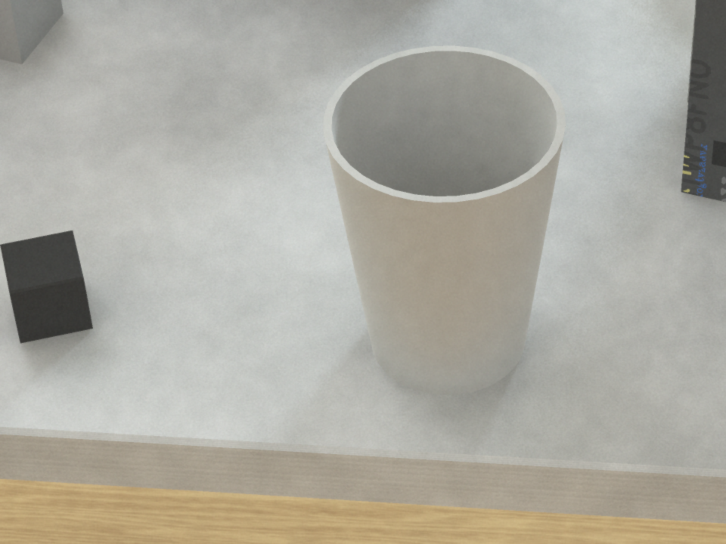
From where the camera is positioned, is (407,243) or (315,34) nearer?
(407,243)

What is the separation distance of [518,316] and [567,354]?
4.0 cm

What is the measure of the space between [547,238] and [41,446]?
21.9 centimetres

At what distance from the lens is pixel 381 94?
0.793m

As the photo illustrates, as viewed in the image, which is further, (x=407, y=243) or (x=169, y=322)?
(x=169, y=322)

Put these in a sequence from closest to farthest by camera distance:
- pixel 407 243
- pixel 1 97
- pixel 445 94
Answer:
pixel 407 243
pixel 445 94
pixel 1 97

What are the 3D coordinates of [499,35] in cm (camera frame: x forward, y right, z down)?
(97.1, 6.1, -10.6)

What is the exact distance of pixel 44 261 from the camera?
2.742ft

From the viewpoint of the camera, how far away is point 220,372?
0.829 m

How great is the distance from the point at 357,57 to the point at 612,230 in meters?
0.156

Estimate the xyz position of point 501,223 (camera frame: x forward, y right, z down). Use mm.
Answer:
(746, 48, -17)

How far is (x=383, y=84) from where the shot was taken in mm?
791

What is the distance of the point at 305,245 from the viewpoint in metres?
0.878

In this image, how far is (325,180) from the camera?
2.972 ft

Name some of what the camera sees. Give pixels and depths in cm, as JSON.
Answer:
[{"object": "cup", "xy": [445, 249], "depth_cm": 75.0}]

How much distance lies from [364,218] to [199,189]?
165 mm

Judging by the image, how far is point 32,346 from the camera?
84.3 cm

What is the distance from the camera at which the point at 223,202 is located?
898 mm
